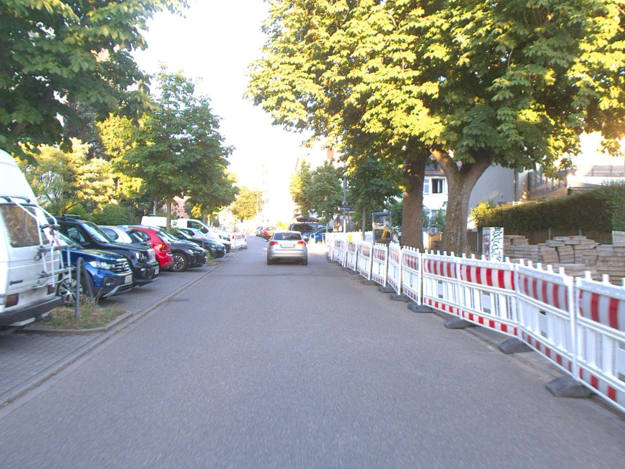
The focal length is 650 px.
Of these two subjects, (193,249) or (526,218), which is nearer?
(193,249)

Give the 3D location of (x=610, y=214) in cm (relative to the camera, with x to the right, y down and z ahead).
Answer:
(898, -58, 1938)

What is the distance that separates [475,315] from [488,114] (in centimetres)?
890

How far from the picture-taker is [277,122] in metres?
21.1

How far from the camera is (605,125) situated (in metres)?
22.6

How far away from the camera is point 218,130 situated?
27.5 meters

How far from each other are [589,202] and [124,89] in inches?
586

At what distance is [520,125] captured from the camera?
17.8 meters

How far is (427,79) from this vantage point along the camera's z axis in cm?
2021

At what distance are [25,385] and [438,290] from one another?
7.77 m

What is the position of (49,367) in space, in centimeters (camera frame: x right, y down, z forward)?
(-293, 141, 731)

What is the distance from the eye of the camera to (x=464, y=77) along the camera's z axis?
18.7 meters

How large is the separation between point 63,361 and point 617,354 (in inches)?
233

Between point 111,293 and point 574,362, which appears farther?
point 111,293

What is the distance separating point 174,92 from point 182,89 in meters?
0.37

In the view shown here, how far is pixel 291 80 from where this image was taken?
19.4 m

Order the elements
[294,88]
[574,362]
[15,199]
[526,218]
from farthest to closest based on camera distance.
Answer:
1. [526,218]
2. [294,88]
3. [15,199]
4. [574,362]

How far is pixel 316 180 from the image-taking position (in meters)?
57.5

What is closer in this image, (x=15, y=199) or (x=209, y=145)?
(x=15, y=199)

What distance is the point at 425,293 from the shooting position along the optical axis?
1279 cm

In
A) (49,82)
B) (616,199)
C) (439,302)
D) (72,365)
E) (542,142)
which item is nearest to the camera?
(72,365)

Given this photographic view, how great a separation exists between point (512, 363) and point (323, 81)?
16.0 m

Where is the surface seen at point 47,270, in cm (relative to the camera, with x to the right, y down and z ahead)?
(-328, 42, 812)
